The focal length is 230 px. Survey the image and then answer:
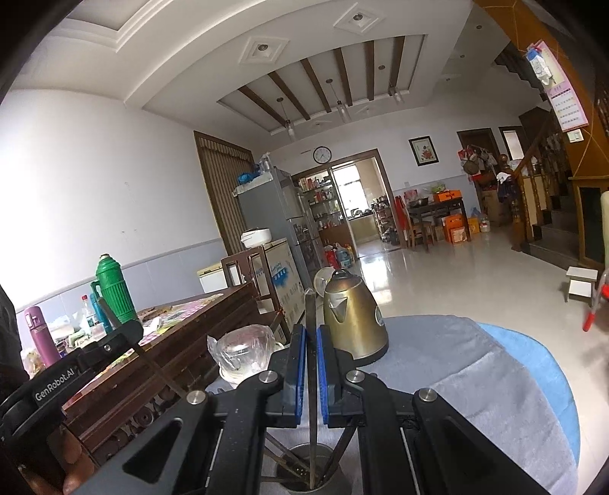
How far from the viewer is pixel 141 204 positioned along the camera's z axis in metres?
1.474

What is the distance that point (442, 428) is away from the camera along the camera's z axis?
51 millimetres

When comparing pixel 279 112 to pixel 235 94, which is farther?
pixel 279 112

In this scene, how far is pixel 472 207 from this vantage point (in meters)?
3.638

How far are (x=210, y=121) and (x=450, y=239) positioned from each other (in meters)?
4.029

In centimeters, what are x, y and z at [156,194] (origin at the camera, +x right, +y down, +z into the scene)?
(-132.0, -64.6, 164.7)

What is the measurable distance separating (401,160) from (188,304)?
4298mm

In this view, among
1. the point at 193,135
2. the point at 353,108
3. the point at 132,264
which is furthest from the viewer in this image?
the point at 353,108

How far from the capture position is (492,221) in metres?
3.375

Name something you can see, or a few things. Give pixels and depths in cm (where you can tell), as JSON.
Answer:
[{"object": "similar dark upright utensil", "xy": [310, 305], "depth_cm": 13.2}, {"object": "brass kettle", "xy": [354, 320], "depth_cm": 50.7}, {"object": "cloth-covered round table", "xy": [495, 381]}]

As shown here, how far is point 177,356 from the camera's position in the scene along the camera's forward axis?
1.814 feet

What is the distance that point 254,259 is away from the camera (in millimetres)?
1699

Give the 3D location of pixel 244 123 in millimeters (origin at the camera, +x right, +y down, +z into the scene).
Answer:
(-909, -2061, 2795)

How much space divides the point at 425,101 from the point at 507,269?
353.6 centimetres

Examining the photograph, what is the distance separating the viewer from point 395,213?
4.096m

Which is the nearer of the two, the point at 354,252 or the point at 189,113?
the point at 189,113

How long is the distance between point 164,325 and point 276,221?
2.355m

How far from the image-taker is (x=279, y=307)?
164.8 centimetres
